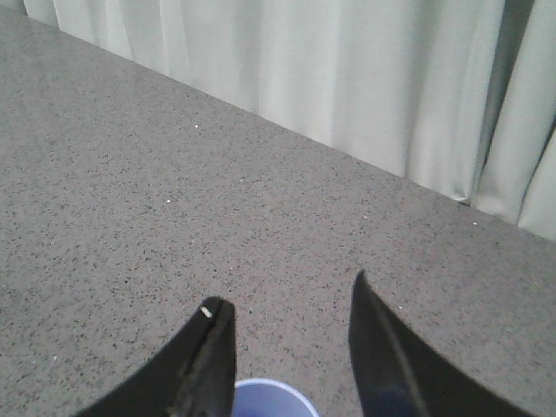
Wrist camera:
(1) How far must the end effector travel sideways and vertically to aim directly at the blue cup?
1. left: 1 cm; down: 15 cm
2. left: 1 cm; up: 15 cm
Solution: 1
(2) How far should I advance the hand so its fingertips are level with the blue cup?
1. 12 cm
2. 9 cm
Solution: 1
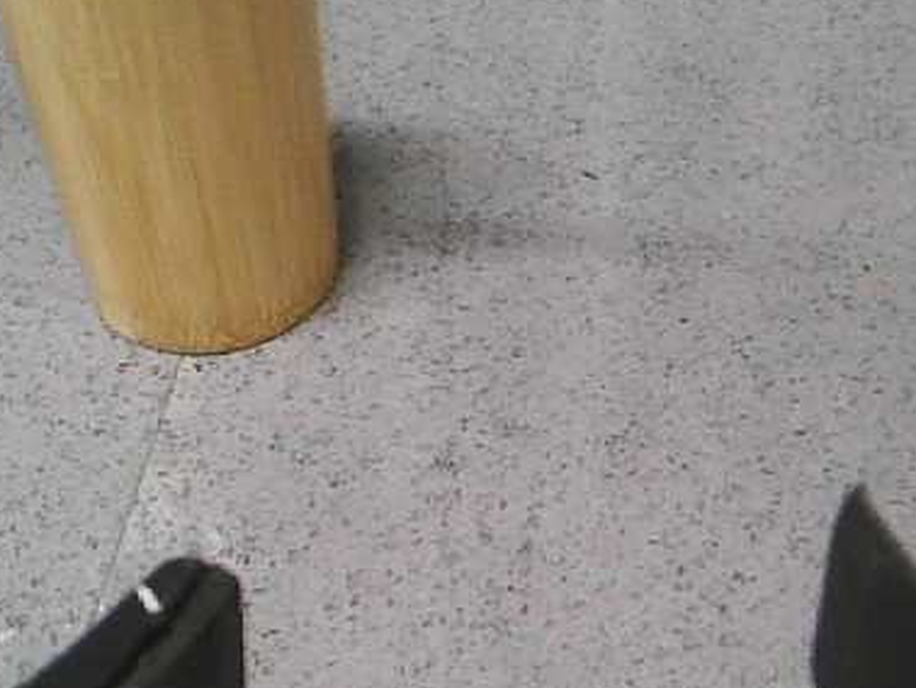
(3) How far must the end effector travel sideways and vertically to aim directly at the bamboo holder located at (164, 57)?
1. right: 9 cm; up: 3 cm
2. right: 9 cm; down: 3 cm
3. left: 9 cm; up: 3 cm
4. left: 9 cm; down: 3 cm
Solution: 3
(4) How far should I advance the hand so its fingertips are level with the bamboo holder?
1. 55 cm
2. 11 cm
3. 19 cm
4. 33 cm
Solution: 3
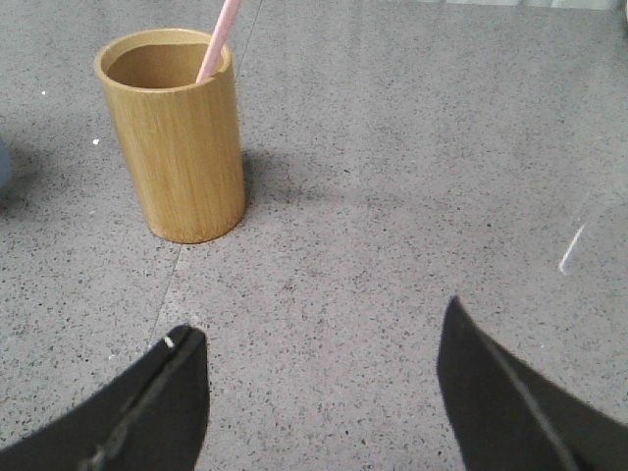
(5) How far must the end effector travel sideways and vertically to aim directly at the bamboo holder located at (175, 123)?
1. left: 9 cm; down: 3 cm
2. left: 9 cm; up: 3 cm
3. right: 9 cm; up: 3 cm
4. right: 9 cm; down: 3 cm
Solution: 2
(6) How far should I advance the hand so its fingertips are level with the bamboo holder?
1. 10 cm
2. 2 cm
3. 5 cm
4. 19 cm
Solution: 4
